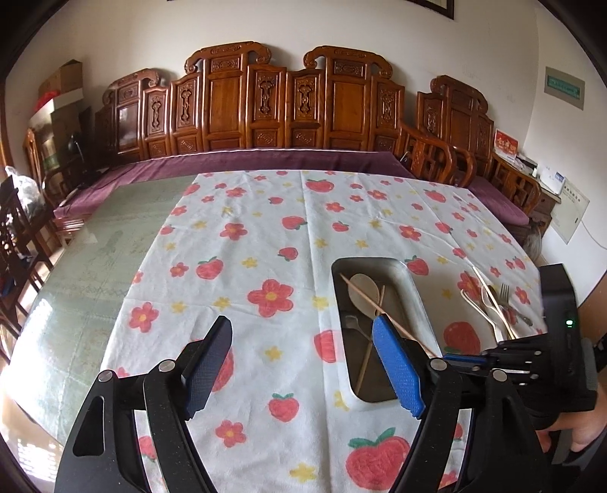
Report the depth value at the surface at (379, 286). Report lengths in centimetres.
Around 37.0 centimetres.
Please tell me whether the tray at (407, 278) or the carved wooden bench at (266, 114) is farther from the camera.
The carved wooden bench.
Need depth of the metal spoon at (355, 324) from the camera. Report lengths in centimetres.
Around 31.5 centimetres.
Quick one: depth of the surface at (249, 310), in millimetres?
Around 332 millimetres.
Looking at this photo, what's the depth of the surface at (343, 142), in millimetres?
Around 1223 millimetres.
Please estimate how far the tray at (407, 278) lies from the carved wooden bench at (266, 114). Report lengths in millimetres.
Around 1211 millimetres.
